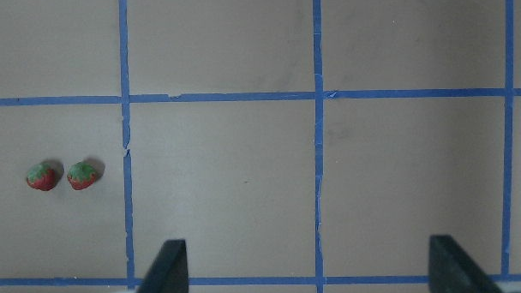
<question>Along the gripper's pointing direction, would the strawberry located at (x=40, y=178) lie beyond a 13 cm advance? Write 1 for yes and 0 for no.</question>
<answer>1</answer>
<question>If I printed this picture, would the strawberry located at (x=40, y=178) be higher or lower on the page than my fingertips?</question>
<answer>In the picture, the strawberry located at (x=40, y=178) appears higher than the fingertips.</answer>
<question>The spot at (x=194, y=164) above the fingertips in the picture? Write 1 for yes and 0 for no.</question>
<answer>1.</answer>
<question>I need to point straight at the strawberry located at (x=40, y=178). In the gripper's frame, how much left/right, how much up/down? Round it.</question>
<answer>You'd move 30 cm left and 7 cm down.</answer>
